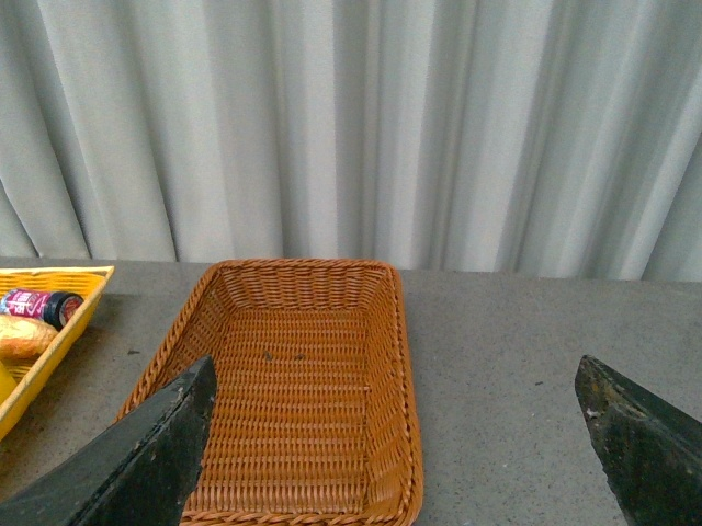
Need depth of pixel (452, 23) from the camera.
approximately 54.4 centimeters
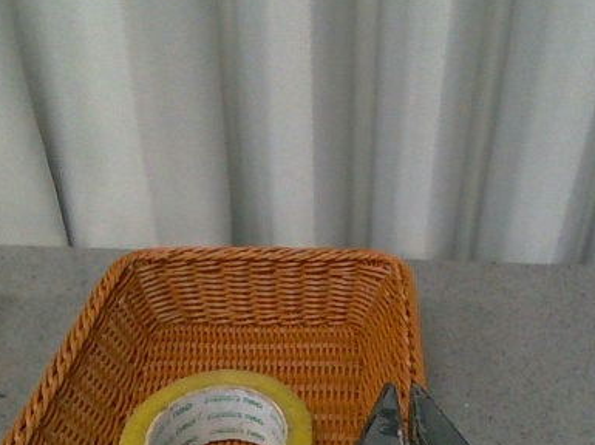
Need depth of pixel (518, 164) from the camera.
approximately 60.0 centimeters
